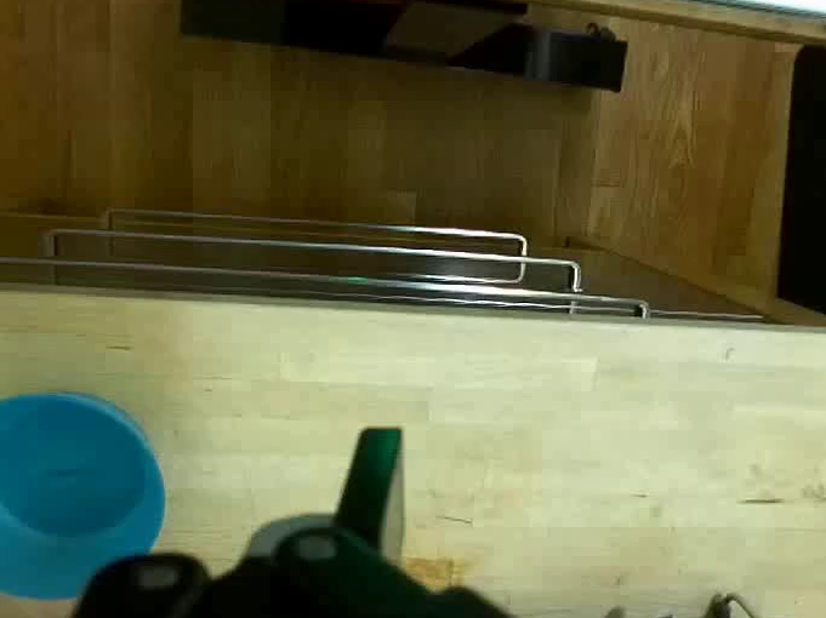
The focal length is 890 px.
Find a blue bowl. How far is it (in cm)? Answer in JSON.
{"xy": [46, 475], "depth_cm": 52.0}
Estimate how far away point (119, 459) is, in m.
0.53
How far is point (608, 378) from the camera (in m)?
0.56
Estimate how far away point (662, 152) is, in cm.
145.6
